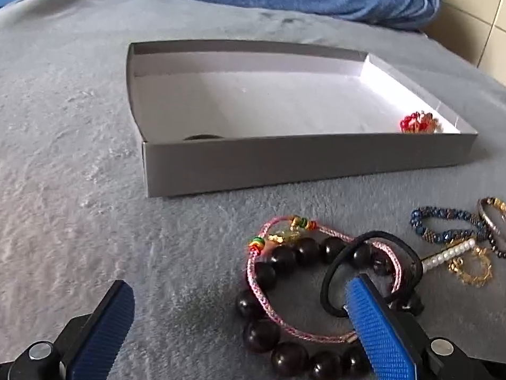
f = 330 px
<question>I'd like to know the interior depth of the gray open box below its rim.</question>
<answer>0.03 metres</answer>
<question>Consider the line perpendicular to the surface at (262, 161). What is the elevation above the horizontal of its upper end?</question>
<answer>4 degrees</answer>
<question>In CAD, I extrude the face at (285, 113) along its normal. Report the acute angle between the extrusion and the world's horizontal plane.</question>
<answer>90 degrees</answer>
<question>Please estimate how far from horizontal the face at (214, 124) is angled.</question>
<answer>1 degree</answer>
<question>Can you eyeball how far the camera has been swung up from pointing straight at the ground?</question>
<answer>50 degrees</answer>
